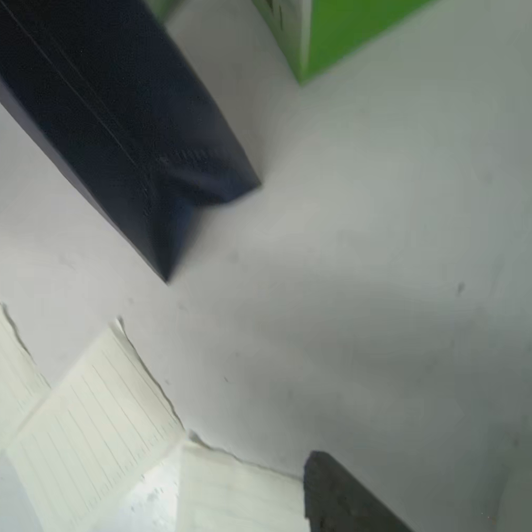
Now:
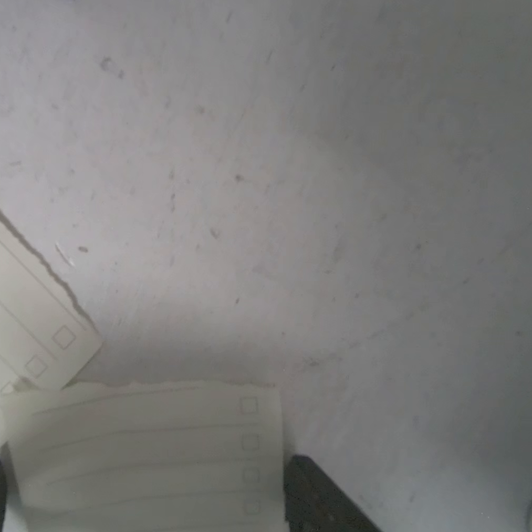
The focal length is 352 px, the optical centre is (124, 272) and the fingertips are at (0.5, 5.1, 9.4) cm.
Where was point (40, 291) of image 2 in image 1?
[159, 404]
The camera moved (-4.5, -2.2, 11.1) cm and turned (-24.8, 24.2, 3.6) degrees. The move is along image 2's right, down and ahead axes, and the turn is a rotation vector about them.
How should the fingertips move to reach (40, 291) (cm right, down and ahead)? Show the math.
In image 1: (159, 404)
Lens distortion: small, but non-square pixels can throw off triangulation
Estimated depth ≈ 8.4 cm
Right of the camera = (x − centre x) × depth ÷ focal length = (40 − 124) × 8.4 ÷ 352 = -2.0 cm
Down from the camera = (y − centre y) × depth ÷ focal length = (291 − 272) × 8.4 ÷ 352 = 0.5 cm
From the fingertips = (right, down, depth) − fingertips = (-2.0, 0.5, 8.4) − (0.5, 5.1, 9.4) = (-2.5, -4.6, -1.0) cm
Between the fingers? no
